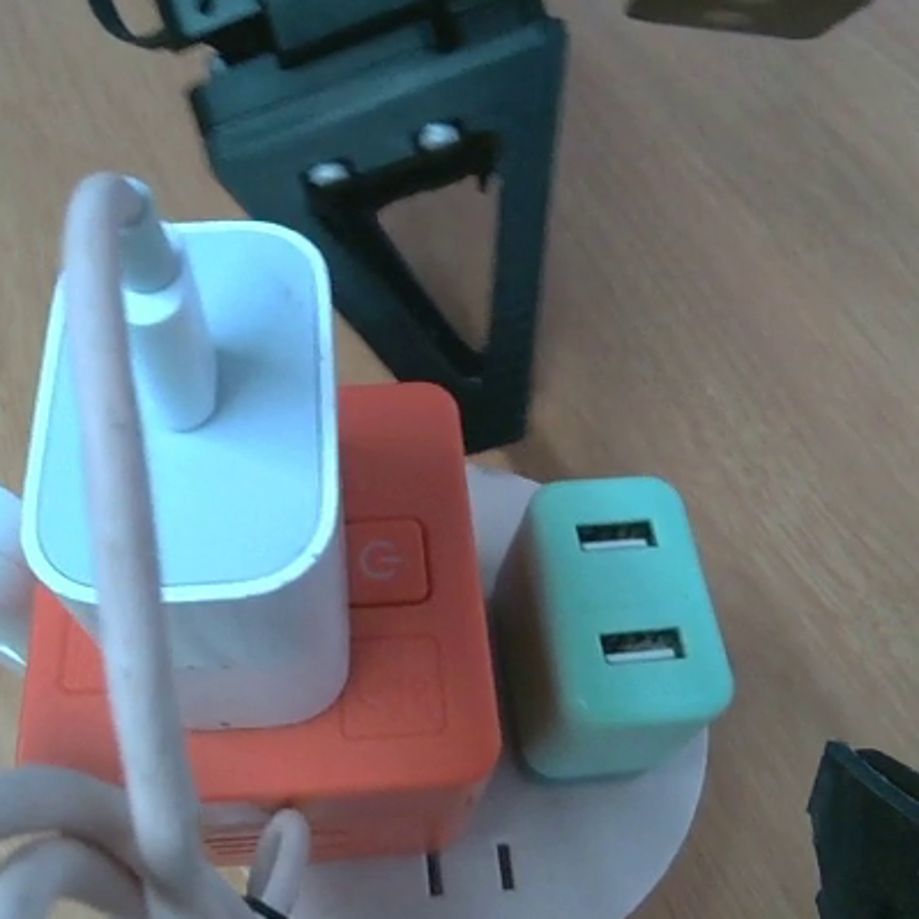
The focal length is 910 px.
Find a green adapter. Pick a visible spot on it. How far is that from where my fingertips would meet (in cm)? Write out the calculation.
Where the fingertips would meet: pixel (393, 802), depth ~ 9.5 cm
Green adapter: pixel (611, 655), depth ~ 13.4 cm
Ahead = object depth - fingertip depth = 13.4 - 9.5 = 3.9 cm
Right of the fingertips ~ 3.2 cm
Down from the fingertips ~ -0.8 cm
Straight-line distance = sqrt(ahead**2 + right**2 + down**2) = sqrt(3.9**2 + 3.2**2 + (-0.8)**2) = 5.1 cm
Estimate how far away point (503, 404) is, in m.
0.184
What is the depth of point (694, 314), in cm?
26.1
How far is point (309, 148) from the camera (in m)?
0.159
